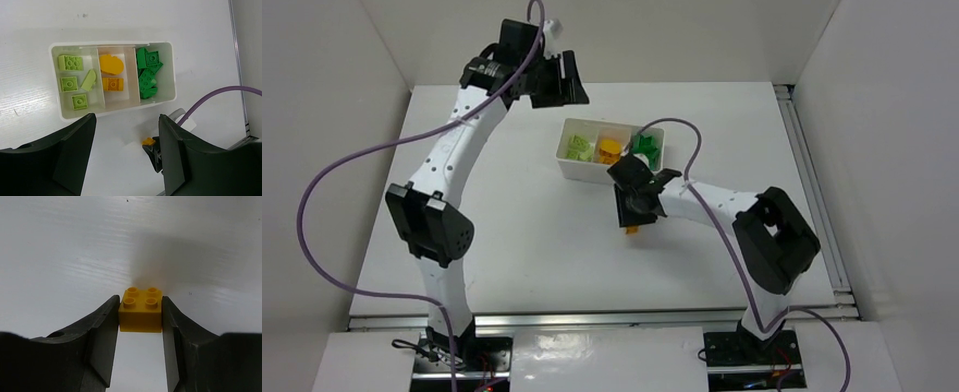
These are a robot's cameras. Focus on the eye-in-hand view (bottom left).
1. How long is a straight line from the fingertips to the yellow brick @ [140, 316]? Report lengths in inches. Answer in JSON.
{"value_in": 0.7}
